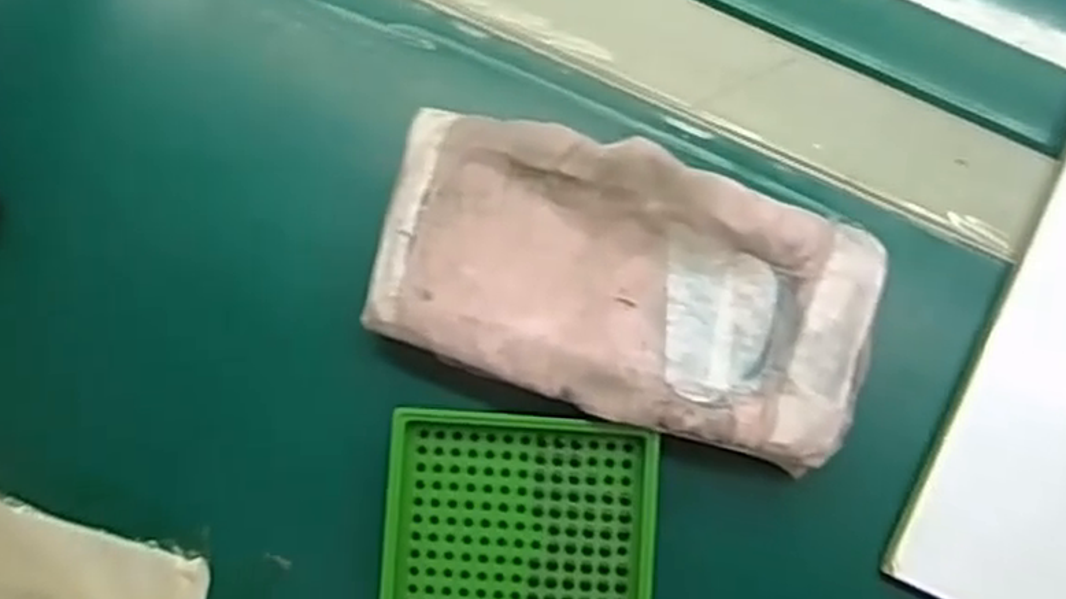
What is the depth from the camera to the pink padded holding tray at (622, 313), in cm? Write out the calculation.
Opposite edges: (386, 211), (871, 353)
Physical size parallel to the image plane ~ 17.4 cm
Size in pixels = sqrt((871 - 386)**2 + (353 - 211)**2) = 505 px
Focal length ~ 1010 px
Distance from the camera = focal length * physical size / size in pixels = 1010 * 17.4 / 505 = 34.8 cm
